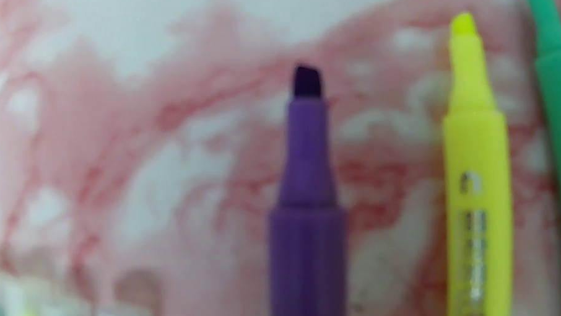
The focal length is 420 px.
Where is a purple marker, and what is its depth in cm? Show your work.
Location: (305, 250)
Edge pixels: (270, 288), (345, 288)
Size in the image = 345 - 270 = 75 px
True size ≈ 1.3 cm
Depth = focal length · true size / size in the image = 420 · 1.3 / 75 = 7.3 cm
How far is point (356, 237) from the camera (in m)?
0.099
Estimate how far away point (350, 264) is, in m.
0.099
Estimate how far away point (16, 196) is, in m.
0.104
